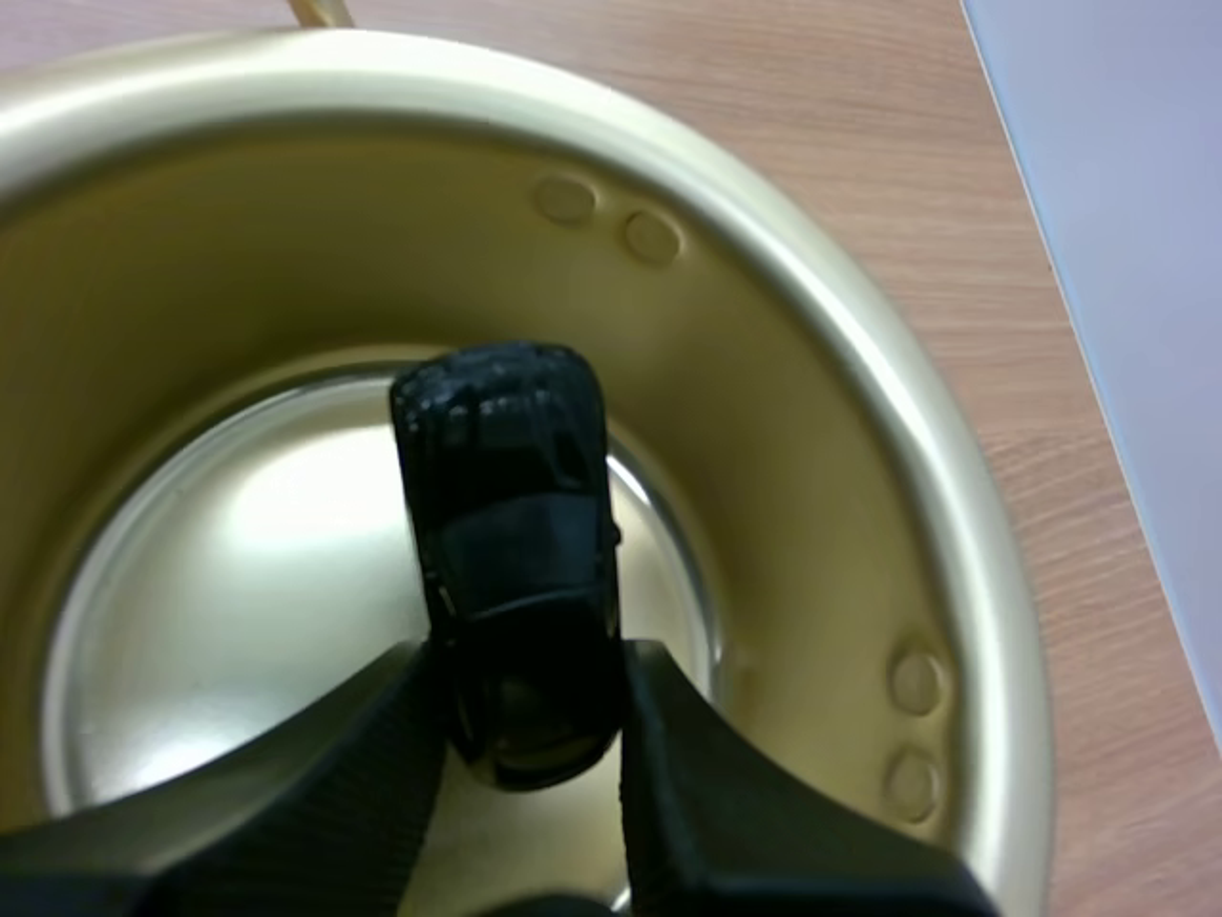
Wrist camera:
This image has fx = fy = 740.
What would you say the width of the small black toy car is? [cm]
2.6 cm
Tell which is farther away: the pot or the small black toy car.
The pot
